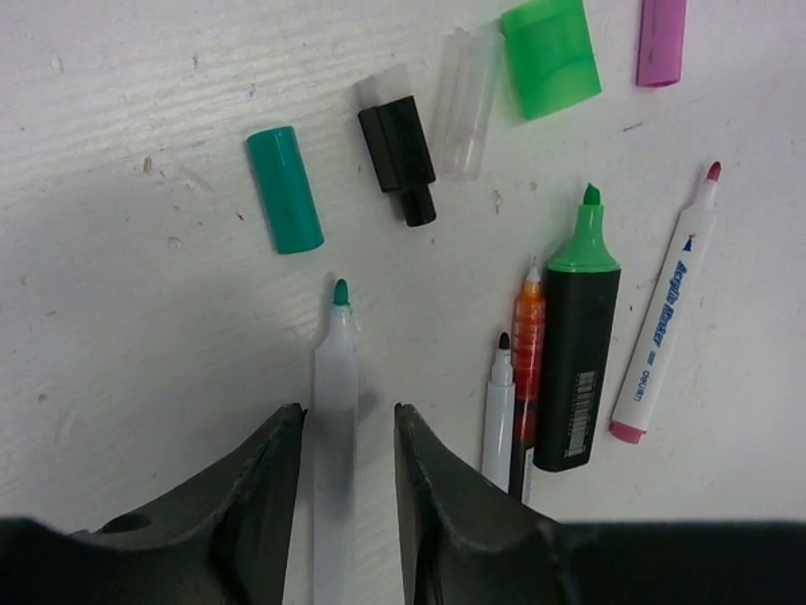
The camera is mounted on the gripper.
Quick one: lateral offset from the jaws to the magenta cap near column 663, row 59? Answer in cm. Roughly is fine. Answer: 10 centimeters to the right or so.
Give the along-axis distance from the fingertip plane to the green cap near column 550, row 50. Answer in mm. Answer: Approximately 81 millimeters.
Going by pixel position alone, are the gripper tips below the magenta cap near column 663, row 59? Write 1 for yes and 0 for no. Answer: 1.
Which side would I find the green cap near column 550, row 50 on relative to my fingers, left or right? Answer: Should be right.
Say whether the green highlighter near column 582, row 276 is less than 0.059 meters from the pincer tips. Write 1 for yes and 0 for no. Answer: 0
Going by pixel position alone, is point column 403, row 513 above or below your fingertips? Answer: In the shot, point column 403, row 513 is below the fingertips.
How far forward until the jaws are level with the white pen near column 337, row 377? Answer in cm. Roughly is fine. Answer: I'd say 1 centimeter.
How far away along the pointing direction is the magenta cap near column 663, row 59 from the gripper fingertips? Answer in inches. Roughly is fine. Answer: Still 4 inches.
